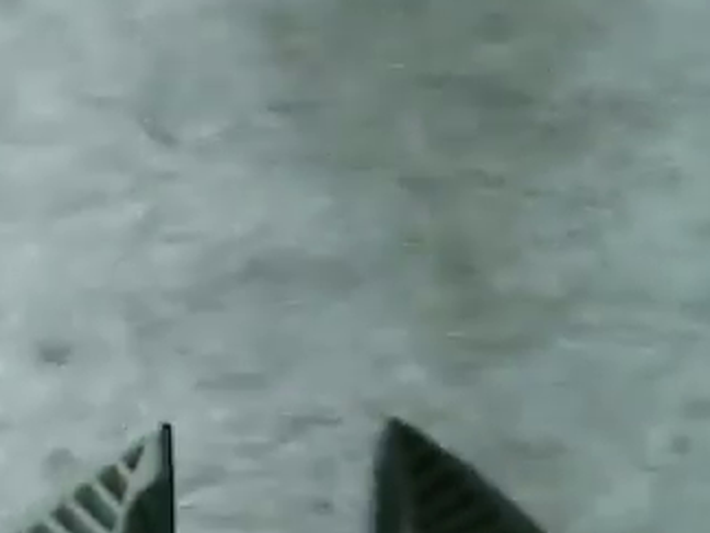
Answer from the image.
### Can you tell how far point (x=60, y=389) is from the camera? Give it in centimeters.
It's about 22.6 centimeters away.

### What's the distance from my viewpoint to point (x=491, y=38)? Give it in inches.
9.1 inches, roughly.

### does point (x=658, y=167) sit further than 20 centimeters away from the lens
Yes

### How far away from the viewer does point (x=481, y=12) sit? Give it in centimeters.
Estimated at 23.1 centimeters.

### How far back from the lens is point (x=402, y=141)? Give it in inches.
About 9.1 inches.

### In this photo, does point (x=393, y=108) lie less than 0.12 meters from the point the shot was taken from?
No

